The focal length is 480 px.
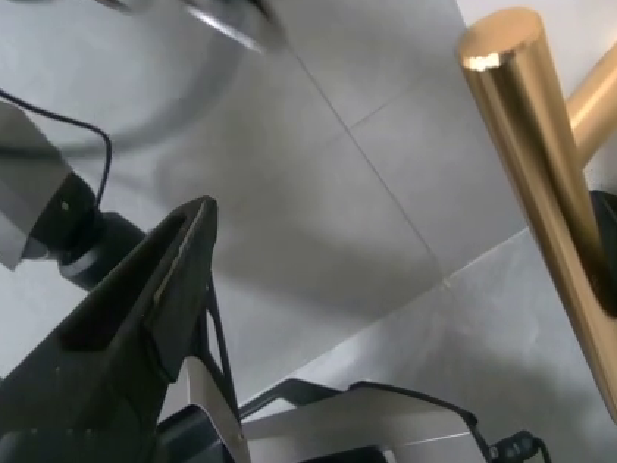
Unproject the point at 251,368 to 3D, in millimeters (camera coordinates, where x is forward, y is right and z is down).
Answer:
(1006, -110, 276)

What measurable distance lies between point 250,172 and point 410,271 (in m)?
0.352

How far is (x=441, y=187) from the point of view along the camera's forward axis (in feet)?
2.437

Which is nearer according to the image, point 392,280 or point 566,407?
point 566,407

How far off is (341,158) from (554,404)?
0.456 m

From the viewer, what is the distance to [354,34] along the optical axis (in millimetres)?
562

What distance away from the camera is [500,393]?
697mm

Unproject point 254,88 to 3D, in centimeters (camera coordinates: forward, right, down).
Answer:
(59.9, -6.3, -17.5)

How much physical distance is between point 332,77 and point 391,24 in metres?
0.094

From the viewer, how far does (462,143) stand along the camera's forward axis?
687 millimetres

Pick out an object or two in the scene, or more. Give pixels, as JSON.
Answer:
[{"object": "handle", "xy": [553, 209]}]

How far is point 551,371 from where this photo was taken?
664 millimetres

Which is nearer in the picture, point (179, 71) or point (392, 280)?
point (179, 71)

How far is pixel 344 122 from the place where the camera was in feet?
2.113

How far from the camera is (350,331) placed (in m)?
0.955

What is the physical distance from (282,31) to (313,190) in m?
0.238

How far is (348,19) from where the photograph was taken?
54.9cm

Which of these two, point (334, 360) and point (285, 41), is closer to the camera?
point (285, 41)
